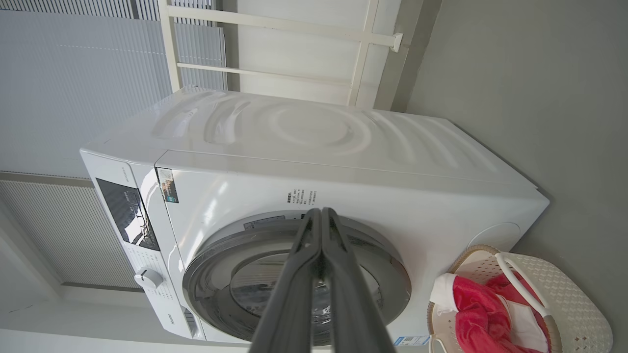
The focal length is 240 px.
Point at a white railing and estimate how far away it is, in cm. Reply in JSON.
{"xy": [301, 26], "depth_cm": 105.8}
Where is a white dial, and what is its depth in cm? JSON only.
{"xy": [149, 280], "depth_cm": 52.8}
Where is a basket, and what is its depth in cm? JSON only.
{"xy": [574, 316], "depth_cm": 31.8}
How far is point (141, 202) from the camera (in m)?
0.423
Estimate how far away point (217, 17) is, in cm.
100.8
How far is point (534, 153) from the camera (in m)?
0.481
